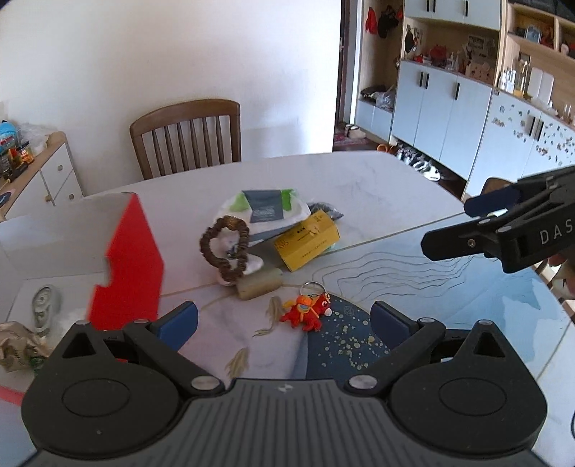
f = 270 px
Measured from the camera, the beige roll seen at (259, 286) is 280 mm away.
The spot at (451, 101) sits 1618 mm from the camera.
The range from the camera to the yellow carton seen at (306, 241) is 297 mm.
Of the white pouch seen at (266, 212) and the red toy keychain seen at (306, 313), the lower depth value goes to the red toy keychain.
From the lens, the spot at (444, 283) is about 297 mm away.
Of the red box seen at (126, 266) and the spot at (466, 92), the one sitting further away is the spot at (466, 92).
